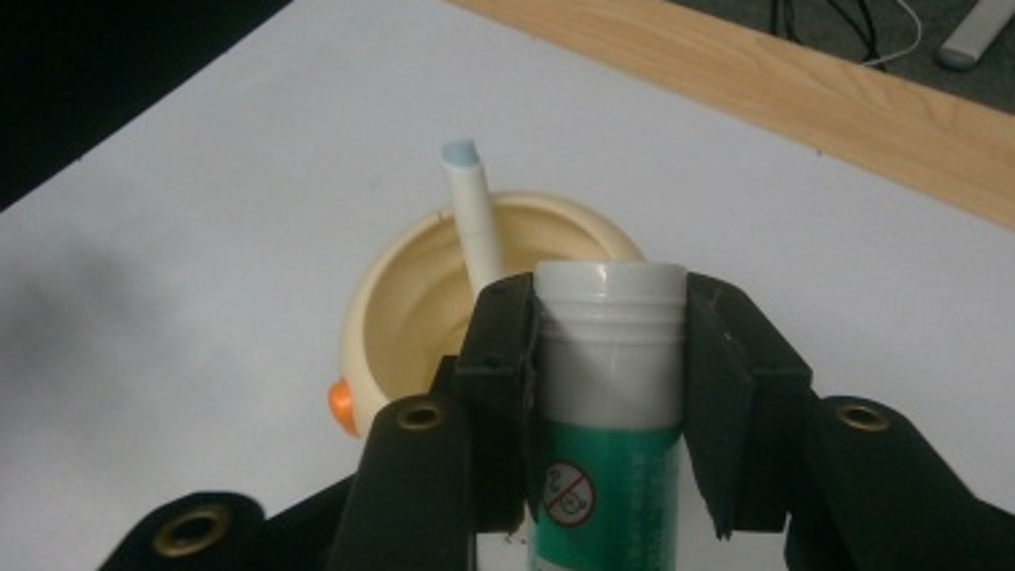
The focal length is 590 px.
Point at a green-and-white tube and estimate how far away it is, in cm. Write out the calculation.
Position in the image: (609, 346)
Endpoints: (547, 438), (676, 440)
Size in pixels = √((676 − 547)² + (440 − 438)²) = 129 px
Real size ≈ 2.0 cm
Distance from the camera = focal length × real size ÷ size in pixels = 590 × 2.0 ÷ 129 = 9.1 cm
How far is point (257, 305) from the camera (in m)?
0.310
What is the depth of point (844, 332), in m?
0.256
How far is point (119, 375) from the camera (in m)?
0.300
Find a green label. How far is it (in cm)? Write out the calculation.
Position in the image: (601, 553)
Endpoints: (540, 519), (674, 525)
Size in pixels = √((674 − 540)² + (525 − 519)²) = 134 px
Real size ≈ 2.1 cm
Distance from the camera = focal length × real size ÷ size in pixels = 590 × 2.1 ÷ 134 = 9.2 cm
